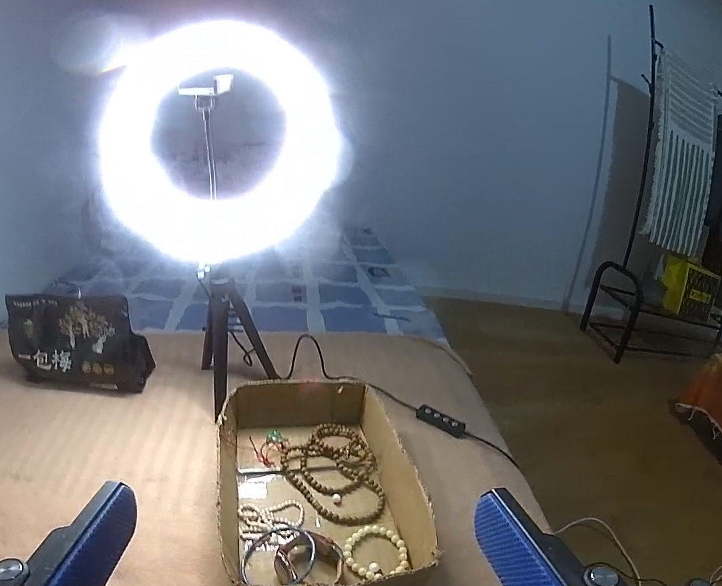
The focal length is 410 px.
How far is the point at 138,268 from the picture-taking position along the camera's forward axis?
3.338 ft

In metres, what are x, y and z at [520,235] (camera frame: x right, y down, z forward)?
(0.799, -0.308, 1.937)

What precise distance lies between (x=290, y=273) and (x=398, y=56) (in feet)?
3.790

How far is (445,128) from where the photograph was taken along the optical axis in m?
1.711

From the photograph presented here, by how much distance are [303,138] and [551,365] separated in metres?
1.413

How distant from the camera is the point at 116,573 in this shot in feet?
0.816

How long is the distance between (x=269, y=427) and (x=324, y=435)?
69mm

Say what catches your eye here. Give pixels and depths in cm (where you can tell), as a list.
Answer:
- white bead strand (269, 515)
- cream bead bracelet (375, 553)
- tripod (222, 356): 49.2 cm
- shallow cardboard box (412, 483): 35.1 cm
- black printed bag (74, 356): 47.6 cm

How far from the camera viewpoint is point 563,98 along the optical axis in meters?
1.690

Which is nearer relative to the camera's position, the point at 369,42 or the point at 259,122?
the point at 259,122

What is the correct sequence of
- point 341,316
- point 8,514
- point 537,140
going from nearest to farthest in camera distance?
point 8,514 → point 341,316 → point 537,140

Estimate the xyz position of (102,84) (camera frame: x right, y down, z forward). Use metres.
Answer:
(-0.850, -0.786, 1.097)

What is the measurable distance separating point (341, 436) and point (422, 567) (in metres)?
0.233

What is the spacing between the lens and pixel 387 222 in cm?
183.5

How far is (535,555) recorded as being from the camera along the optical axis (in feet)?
0.237

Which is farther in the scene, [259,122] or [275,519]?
[259,122]

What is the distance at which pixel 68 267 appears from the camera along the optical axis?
102.7 cm

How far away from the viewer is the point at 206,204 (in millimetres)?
445
